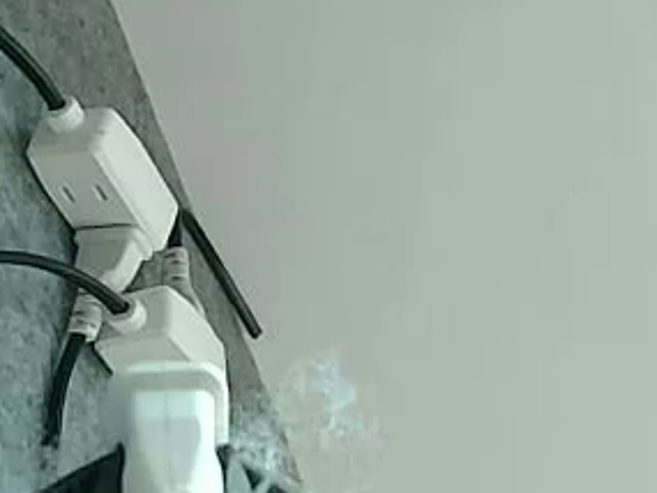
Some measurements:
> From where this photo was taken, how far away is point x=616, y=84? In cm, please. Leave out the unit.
39.0
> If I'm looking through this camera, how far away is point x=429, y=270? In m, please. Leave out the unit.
0.430
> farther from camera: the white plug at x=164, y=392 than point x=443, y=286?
No
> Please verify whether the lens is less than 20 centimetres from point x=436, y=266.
No
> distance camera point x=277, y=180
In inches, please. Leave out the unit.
16.6
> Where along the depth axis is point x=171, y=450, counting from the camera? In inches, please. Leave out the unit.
4.7
